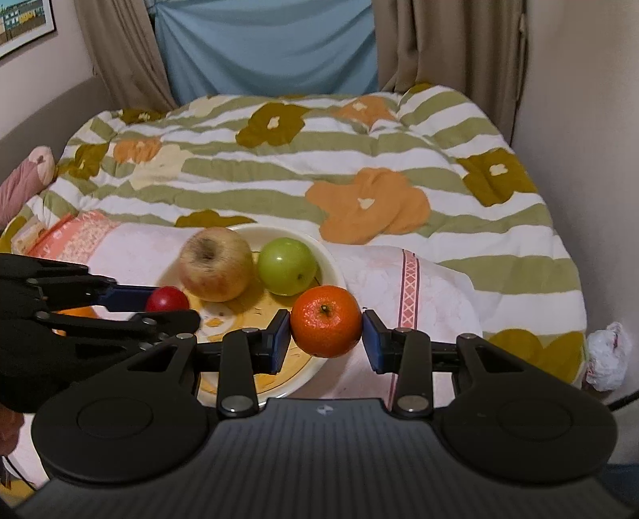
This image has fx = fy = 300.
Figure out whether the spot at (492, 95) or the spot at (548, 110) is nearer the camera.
the spot at (548, 110)

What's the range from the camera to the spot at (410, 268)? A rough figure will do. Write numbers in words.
thirty centimetres

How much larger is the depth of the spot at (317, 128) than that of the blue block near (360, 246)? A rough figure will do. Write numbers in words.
can't see any blue block

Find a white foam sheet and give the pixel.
not found

